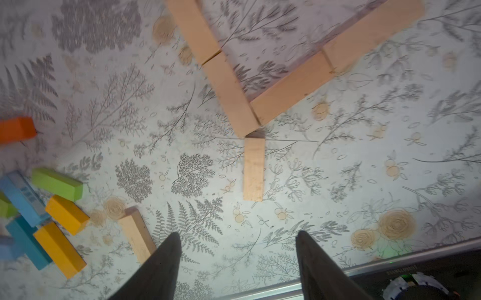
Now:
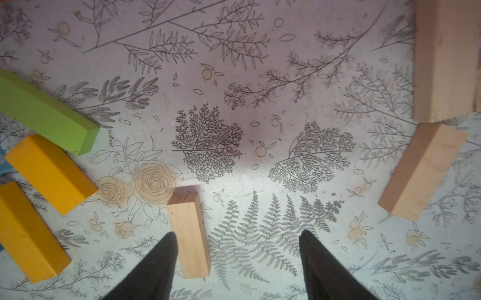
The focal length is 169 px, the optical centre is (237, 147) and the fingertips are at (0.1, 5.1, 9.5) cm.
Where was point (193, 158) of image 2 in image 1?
[129, 189]
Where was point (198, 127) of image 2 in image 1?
[126, 172]
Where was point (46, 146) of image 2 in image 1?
[60, 199]
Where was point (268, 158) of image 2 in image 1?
[167, 180]
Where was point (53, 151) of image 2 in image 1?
[64, 201]
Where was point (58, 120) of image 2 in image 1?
[62, 185]
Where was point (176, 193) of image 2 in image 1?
[126, 212]
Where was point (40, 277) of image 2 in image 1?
[70, 274]
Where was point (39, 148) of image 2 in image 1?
[57, 201]
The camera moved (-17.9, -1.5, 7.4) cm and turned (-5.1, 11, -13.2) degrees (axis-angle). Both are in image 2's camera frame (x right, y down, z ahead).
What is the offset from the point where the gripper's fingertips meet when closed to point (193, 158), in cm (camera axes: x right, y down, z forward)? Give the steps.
Match in image 1: (129, 189)
Lens distortion: small
Corrected for the turn = (129, 189) rotated by (5.1, -11, 13.2) degrees = (72, 145)
Shift in x = 72 - 193 = -121 px
Pixels from centre = 72 - 237 = -165 px
Depth = (focal length × move right - pixels from centre × move ahead) / shift = (169 × (-17.9) - (-165) × 7.4) / (-121) = (-3025.1 - (-1221)) / (-121) = -1804.1 / (-121) = 14.9 cm
Right of the camera = (x - centre x) × depth / focal length = (193 - 237) × 14.9 / 169 = -3.9 cm
Down from the camera = (y - centre y) × depth / focal length = (158 - 147) × 14.9 / 169 = 1.0 cm
From the fingertips = (right, down, depth) - fingertips = (-3.9, 1.0, 14.9) - (0.1, 5.1, 9.5) = (-4.0, -4.1, 5.4) cm
Between the fingers? no
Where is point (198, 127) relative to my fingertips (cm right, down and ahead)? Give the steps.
Match in image 1: (126, 172)
Lens distortion: small
Corrected for the turn = (126, 172) rotated by (5.1, -11, 13.2) degrees = (71, 125)
Shift in x = 71 - 198 = -127 px
Pixels from centre = 71 - 237 = -166 px
Depth = (focal length × move right - pixels from centre × move ahead) / shift = (169 × (-17.9) - (-166) × 7.4) / (-127) = (-3025.1 - (-1228.4)) / (-127) = -1796.7 / (-127) = 14.1 cm
Right of the camera ≈ -3.3 cm
Down from the camera ≈ -1.5 cm
From the fingertips = (right, down, depth) - fingertips = (-3.3, -1.5, 14.1) - (0.1, 5.1, 9.5) = (-3.4, -6.6, 4.6) cm
Between the fingers? no
